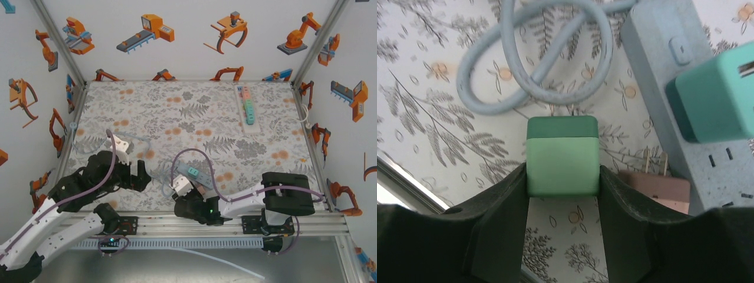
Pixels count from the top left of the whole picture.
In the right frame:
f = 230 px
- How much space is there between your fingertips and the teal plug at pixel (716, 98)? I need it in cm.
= 9.1
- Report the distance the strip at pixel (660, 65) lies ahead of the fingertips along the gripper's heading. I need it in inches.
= 1.8
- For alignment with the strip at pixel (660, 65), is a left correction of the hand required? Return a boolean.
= False
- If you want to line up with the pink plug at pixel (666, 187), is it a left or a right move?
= right
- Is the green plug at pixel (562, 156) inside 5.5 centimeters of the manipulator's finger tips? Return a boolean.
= True
